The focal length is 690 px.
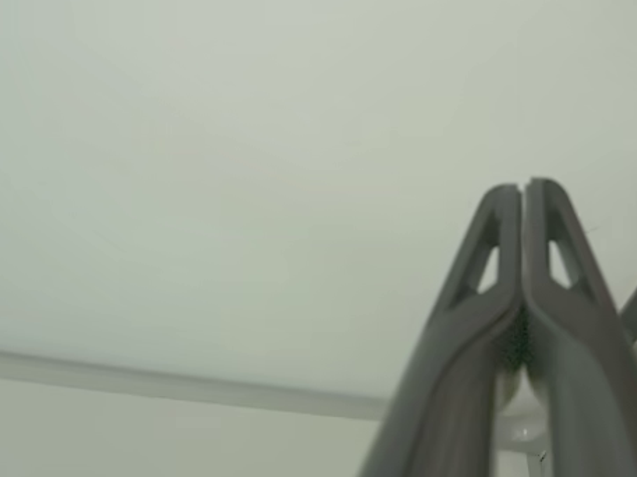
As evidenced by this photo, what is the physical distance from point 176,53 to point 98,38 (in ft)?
0.197

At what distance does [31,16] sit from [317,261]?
1.137ft

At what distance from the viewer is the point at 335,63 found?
593mm

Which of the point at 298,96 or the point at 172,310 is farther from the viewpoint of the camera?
the point at 172,310

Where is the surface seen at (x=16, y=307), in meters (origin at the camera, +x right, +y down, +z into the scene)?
(-0.317, 0.071, 0.845)

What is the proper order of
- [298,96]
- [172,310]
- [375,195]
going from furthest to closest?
[172,310], [375,195], [298,96]

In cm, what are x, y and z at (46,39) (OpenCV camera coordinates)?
(-21.4, -16.1, 60.5)

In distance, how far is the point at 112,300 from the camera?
833 mm

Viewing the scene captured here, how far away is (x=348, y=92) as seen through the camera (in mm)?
613

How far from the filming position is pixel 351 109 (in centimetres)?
62.4

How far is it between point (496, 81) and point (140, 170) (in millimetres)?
341

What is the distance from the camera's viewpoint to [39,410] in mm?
862

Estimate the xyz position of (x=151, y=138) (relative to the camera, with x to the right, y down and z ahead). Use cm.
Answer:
(-14.6, -9.1, 66.8)

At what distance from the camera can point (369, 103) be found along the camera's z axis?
620 mm

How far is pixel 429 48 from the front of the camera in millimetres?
573

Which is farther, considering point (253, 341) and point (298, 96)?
point (253, 341)

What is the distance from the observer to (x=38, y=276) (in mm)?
810

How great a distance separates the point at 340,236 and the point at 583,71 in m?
0.303

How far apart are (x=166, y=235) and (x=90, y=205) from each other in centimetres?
7.5

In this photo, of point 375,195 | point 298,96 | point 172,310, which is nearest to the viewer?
point 298,96

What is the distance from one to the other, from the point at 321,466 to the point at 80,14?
0.559 meters

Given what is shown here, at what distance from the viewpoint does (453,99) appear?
1.988 ft
